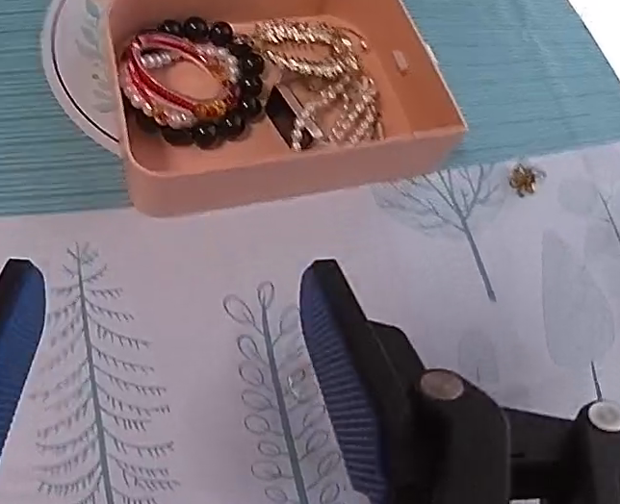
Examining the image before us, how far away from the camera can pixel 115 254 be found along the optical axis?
0.282 m

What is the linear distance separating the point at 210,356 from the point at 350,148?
0.393 feet

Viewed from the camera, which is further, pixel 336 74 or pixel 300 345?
pixel 336 74

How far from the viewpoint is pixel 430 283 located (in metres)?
0.324

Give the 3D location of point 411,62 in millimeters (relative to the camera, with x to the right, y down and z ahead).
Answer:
(63, -109, 338)

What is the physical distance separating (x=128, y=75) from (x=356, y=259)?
15.4 centimetres

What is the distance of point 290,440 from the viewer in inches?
10.78

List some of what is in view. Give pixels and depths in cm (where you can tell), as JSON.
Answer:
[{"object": "pink tray", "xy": [422, 60], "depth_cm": 32.9}, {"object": "black bead bracelet", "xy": [251, 92]}]

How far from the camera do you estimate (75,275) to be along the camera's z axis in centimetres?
27.3

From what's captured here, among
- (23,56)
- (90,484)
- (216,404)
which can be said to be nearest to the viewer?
(90,484)

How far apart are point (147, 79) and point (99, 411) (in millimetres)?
166

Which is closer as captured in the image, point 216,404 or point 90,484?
point 90,484

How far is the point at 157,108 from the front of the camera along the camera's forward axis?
285 mm

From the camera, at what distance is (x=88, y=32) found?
0.326m

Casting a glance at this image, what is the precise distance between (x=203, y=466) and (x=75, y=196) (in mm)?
151

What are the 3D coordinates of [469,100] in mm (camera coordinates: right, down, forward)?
(111, -96, 384)

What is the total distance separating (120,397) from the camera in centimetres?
25.9

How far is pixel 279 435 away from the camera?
27.3 cm
